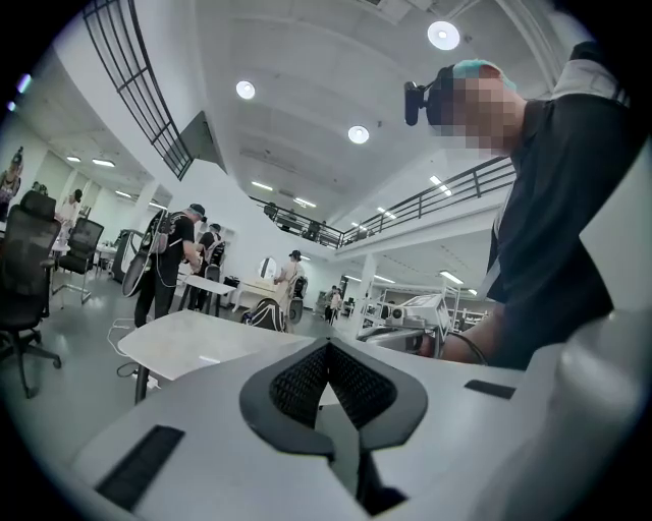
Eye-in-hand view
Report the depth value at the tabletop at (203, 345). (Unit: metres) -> approximately 0.5 meters
